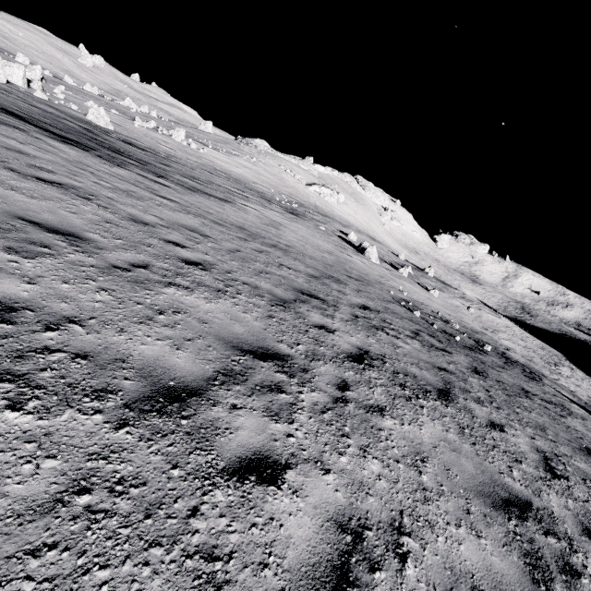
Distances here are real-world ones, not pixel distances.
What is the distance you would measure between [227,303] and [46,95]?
2943 centimetres

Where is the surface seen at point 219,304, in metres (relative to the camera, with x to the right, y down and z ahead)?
(-1.39, 0.16, 5.38)

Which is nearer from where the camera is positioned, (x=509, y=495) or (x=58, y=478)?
(x=58, y=478)

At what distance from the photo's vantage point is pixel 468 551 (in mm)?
3080

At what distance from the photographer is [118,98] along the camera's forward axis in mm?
76375

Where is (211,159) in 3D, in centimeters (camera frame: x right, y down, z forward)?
(-1026, -1654, 3588)

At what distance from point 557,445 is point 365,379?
5.41 m

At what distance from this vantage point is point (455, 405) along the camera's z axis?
20.4 feet

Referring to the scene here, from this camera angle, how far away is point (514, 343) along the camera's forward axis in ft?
86.7

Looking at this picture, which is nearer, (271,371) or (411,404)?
(271,371)

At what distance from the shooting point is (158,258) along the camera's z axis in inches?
234

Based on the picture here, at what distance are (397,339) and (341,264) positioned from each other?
29.1ft

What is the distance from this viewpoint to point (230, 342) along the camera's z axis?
4465mm

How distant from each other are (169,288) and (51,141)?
33.9 ft

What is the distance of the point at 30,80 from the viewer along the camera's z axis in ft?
79.8

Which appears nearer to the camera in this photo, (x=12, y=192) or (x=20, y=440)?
(x=20, y=440)

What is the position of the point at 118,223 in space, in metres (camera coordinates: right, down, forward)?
(-4.00, -1.64, 6.68)

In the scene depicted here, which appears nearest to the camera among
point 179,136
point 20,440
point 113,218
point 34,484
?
point 34,484

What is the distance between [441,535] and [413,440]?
1335 millimetres

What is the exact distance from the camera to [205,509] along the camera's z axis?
7.50ft

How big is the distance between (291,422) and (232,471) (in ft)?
3.39

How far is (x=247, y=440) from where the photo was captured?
120 inches

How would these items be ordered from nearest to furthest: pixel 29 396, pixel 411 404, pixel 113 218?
pixel 29 396 < pixel 411 404 < pixel 113 218
